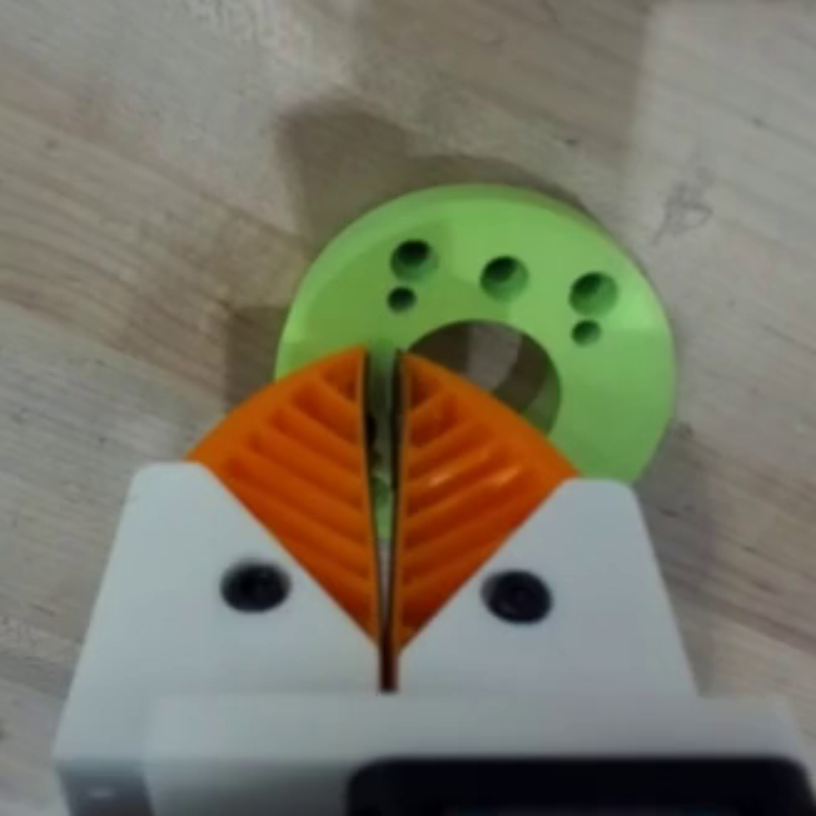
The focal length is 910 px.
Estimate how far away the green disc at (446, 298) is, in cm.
21.7
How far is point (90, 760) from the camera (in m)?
0.097
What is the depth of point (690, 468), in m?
0.240
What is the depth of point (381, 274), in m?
0.206
